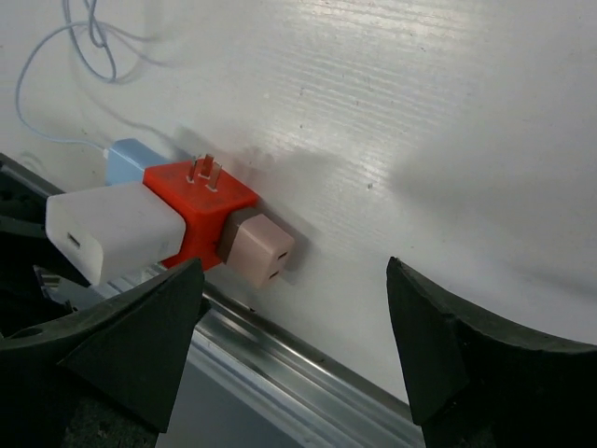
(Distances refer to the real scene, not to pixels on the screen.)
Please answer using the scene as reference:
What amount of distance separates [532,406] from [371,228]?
18.0cm

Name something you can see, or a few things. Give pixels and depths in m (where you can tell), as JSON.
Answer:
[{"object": "thin white cable", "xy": [81, 56]}, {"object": "beige plug", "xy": [256, 253], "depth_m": 0.245}, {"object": "red adapter block", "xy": [201, 210], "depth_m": 0.231}]

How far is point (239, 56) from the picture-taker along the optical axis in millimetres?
252

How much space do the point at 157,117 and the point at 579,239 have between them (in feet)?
1.015

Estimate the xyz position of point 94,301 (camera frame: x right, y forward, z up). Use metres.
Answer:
(-0.265, 0.455, -0.100)

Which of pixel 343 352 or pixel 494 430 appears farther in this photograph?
pixel 343 352

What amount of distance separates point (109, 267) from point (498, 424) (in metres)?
0.193

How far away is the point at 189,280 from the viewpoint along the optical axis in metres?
0.134

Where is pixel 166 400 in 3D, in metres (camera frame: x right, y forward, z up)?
(-0.043, 0.113, -0.055)

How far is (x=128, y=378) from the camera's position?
90 mm

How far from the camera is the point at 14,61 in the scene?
41.1cm

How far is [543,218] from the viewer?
18.3 centimetres

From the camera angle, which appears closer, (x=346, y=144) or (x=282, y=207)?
(x=346, y=144)

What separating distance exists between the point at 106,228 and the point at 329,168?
0.136m

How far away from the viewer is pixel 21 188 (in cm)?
45.9

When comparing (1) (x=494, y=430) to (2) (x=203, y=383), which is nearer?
(1) (x=494, y=430)

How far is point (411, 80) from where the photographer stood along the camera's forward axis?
0.198m

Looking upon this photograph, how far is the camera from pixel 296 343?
0.973 feet
